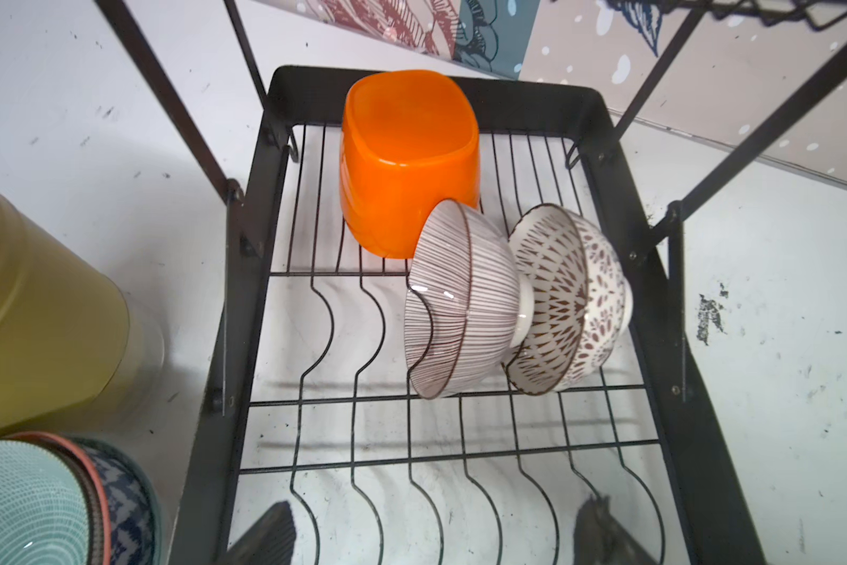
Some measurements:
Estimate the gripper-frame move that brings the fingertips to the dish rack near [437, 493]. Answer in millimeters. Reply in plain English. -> The TCP reaches the dish rack near [437, 493] after a tool-frame translation of 2 millimetres to the right, 114 millimetres down and 97 millimetres forward.
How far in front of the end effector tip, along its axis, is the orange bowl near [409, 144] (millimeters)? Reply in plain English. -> The forward distance from the fingertips along the gripper's pointing direction to the orange bowl near [409, 144] is 185 millimetres.
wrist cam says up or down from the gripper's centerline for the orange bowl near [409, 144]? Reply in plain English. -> Pointing the TCP at the orange bowl near [409, 144] means moving it in the image up.
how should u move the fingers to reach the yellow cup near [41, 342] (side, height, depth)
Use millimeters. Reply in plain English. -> In the end effector's own frame, reaching the yellow cup near [41, 342] takes a move of 178 millimetres to the left, 3 millimetres up and 81 millimetres forward.
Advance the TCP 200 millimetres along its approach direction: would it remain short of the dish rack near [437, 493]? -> no
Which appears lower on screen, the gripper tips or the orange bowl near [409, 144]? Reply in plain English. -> In the picture, the gripper tips appear lower than the orange bowl near [409, 144].
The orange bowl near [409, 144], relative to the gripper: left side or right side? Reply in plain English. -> Relative to the gripper, the orange bowl near [409, 144] is on the left.
